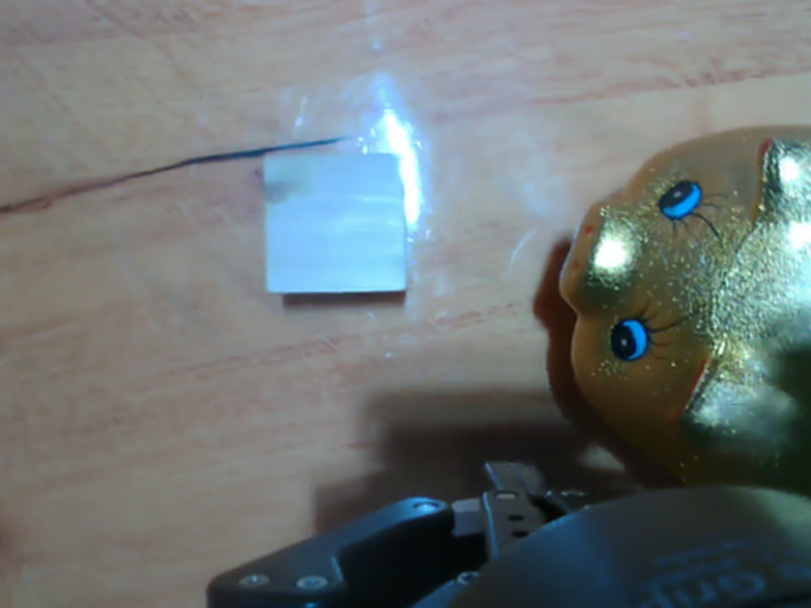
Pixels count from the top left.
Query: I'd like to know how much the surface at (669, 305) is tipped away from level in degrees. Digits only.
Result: 58
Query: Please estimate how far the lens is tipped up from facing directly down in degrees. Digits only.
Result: 2
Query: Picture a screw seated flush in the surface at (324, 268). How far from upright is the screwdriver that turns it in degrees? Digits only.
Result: 1
